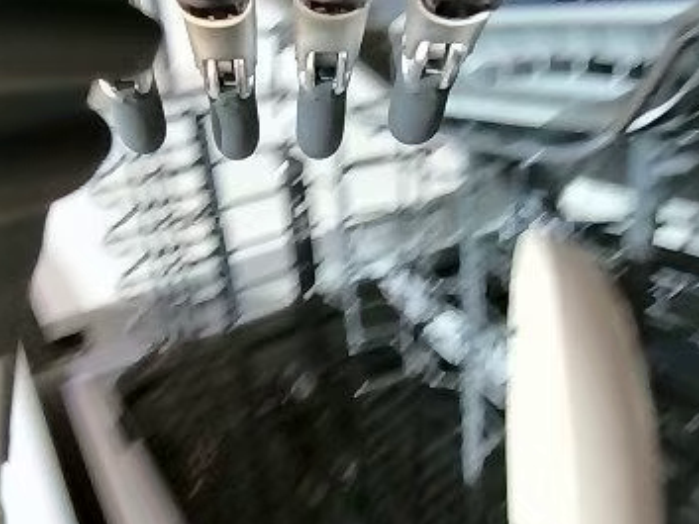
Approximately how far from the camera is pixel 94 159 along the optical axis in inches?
2.51

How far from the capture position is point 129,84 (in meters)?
0.145

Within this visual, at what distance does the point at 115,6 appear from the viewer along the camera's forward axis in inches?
2.37

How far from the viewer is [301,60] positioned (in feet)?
0.563

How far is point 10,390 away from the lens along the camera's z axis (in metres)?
0.072

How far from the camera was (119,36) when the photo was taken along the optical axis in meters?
0.062

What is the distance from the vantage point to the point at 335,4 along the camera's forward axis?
146 millimetres

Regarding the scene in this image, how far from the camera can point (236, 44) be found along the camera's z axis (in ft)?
0.506

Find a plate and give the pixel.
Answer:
[581, 477]
